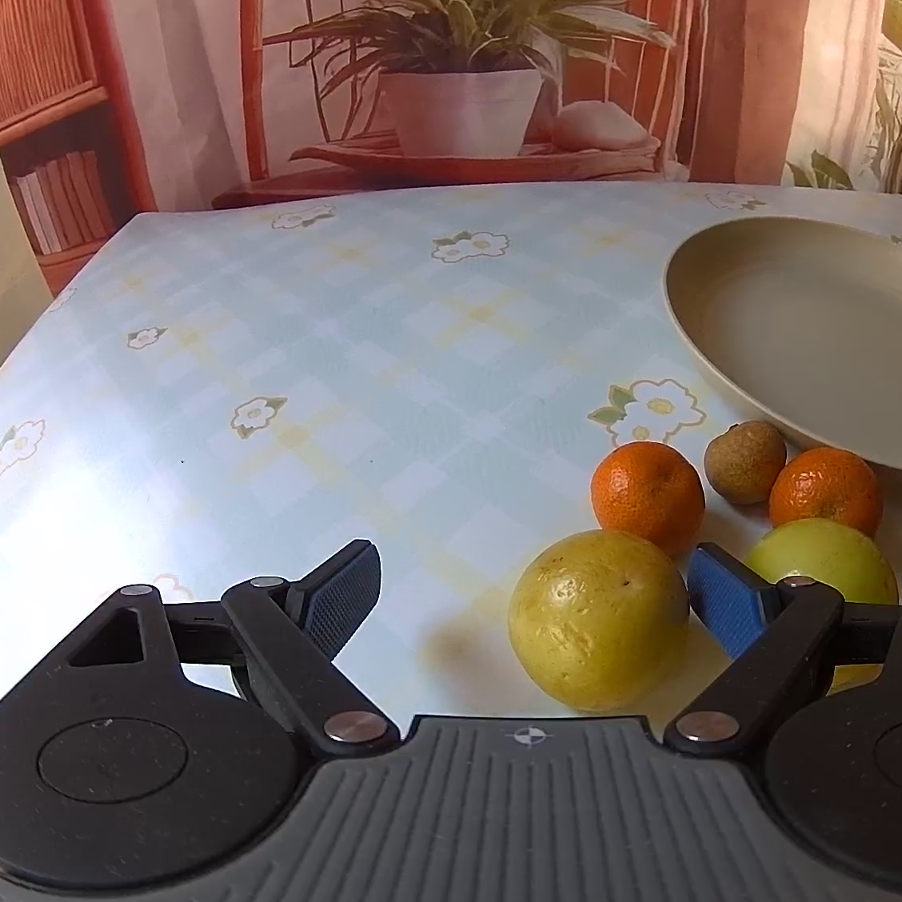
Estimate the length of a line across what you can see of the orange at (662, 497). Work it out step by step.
Physical size ≈ 3.5 cm
Edges: (595, 471), (703, 513)
Size in pixels = √((703 − 595)² + (513 − 471)²) = 116 px
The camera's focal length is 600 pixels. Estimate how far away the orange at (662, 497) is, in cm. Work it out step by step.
Distance = focal length × physical size / size in pixels = 600 × 3.5 / 116 = 18.1 cm
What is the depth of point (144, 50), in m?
0.39
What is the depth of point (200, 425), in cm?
23.0
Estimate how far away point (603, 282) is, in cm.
30.7
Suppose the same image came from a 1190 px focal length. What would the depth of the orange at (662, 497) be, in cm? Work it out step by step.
Distance = focal length × physical size / size in pixels = 1190 × 3.5 / 116 = 35.9 cm
